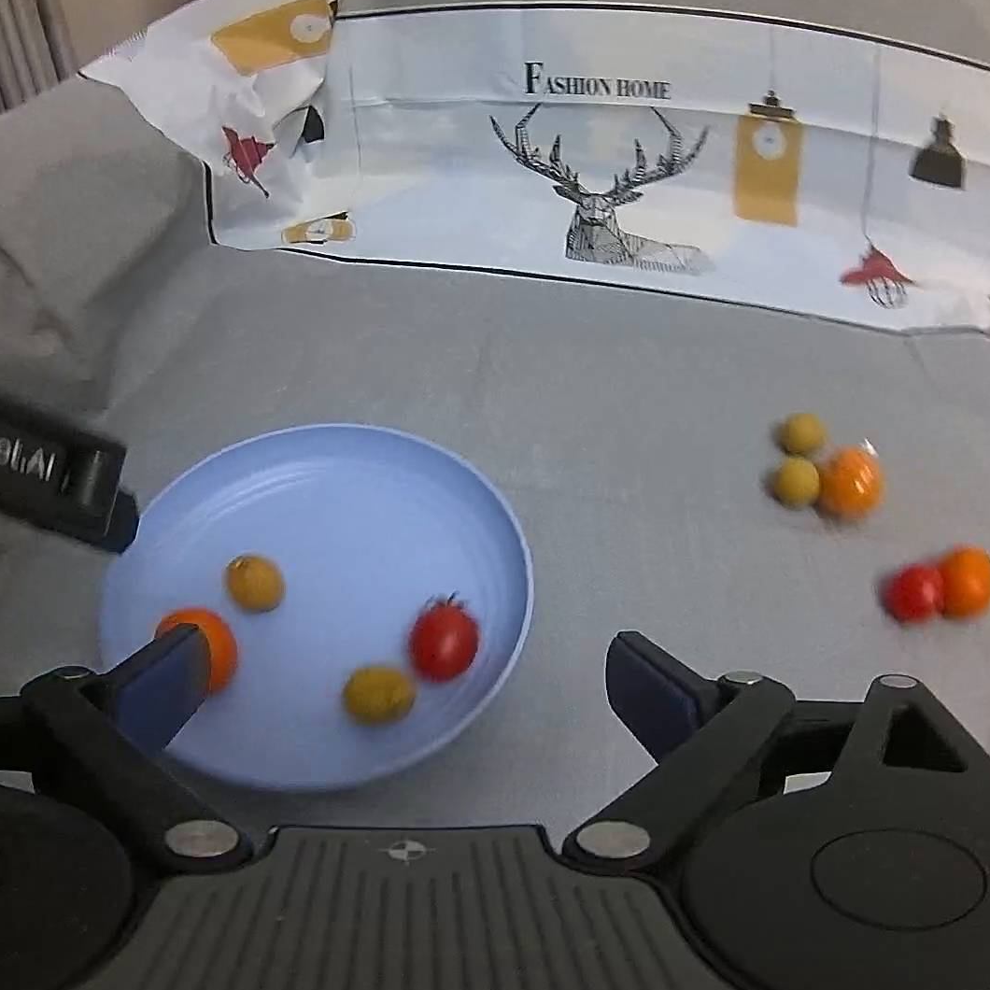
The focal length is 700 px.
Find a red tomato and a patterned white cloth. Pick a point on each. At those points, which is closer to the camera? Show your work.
Red tomato: at (445, 641), depth ≈ 28.0 cm
Patterned white cloth: at (603, 155), depth ≈ 55.7 cm
Depths: 28.0 < 55.7
Closer: red tomato
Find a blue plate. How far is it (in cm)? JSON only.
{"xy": [342, 491], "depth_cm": 36.0}
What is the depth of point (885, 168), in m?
0.461
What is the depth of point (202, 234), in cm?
52.1
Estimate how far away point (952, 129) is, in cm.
41.0
